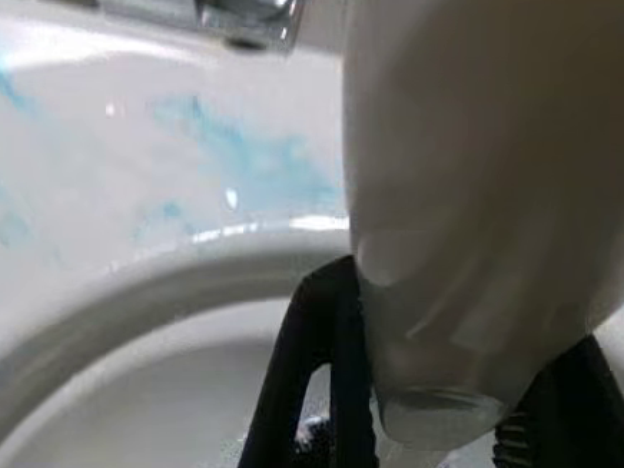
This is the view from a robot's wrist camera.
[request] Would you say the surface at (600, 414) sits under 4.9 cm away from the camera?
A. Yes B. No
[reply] B
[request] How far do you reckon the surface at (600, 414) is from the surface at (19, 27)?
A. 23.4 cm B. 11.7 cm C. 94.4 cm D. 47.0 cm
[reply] A
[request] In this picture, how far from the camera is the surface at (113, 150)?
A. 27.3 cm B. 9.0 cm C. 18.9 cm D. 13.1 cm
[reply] A
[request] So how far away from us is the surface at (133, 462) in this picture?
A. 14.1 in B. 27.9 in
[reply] A
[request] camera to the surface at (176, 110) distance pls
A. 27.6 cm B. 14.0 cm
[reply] A
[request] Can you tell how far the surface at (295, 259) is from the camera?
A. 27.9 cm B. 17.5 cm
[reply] A
